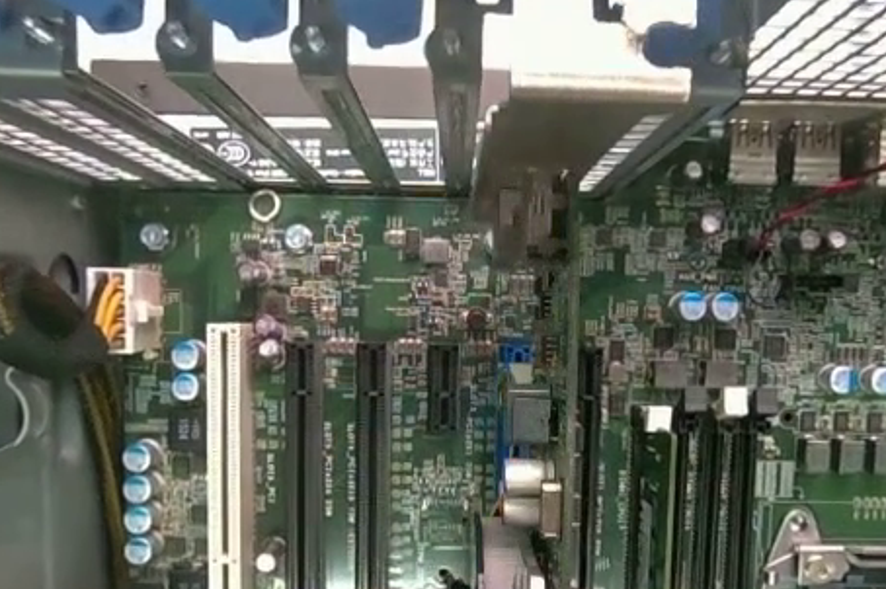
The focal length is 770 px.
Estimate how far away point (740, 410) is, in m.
0.211
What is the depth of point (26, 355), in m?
0.165
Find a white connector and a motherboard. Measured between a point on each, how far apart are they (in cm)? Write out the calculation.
White connector: pixel (133, 320), depth ≈ 20.4 cm
Motherboard: pixel (787, 412), depth ≈ 23.0 cm
Offset across the image ≈ 18.7 cm
Depth offset = 23.0 - 20.4 = 2.6 cm
Straight-line distance = √(offset across the image² + depth offset²) = √(18.7² + 2.6²) = 18.9 cm
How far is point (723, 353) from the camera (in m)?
0.229
